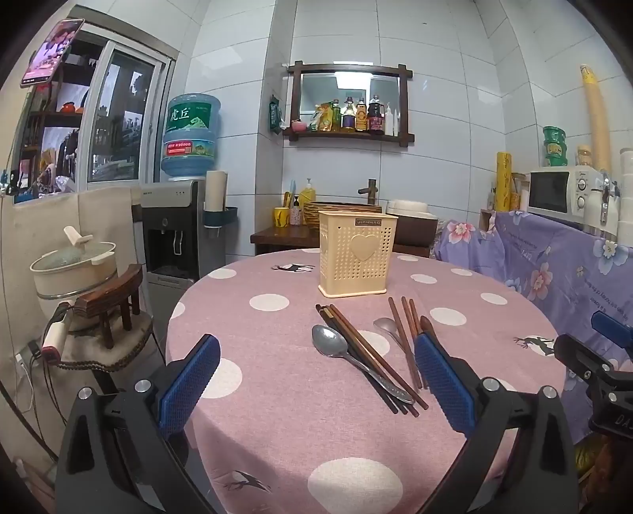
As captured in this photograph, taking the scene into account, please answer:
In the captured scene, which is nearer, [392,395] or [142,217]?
[392,395]

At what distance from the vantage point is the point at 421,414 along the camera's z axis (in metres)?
0.185

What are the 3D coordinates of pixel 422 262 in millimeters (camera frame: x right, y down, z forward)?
(337, -10, 725)

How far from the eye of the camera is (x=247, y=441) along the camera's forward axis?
15.5cm

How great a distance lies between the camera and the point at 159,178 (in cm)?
98.0

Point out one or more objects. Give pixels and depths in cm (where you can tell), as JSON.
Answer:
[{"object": "dark chopstick group", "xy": [368, 352], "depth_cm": 29.0}, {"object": "water bottle", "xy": [191, 135]}, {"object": "steel spoon", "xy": [330, 342], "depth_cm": 28.5}]

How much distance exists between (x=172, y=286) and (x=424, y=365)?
1094 millimetres

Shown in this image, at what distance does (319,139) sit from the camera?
1.324 metres

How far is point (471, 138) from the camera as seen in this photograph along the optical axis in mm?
1157

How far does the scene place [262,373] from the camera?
0.800ft

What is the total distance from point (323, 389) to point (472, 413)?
0.195m

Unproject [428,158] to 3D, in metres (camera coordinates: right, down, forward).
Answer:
(0.670, -0.646, 1.253)

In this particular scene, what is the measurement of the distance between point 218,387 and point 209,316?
164 mm

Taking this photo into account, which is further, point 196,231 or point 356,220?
point 196,231

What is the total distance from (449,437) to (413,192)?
139.6 cm

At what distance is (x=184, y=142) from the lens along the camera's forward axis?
807 mm

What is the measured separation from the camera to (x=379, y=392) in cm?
21.9

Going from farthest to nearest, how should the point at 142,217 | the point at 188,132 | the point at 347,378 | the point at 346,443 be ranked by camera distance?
the point at 142,217
the point at 188,132
the point at 347,378
the point at 346,443
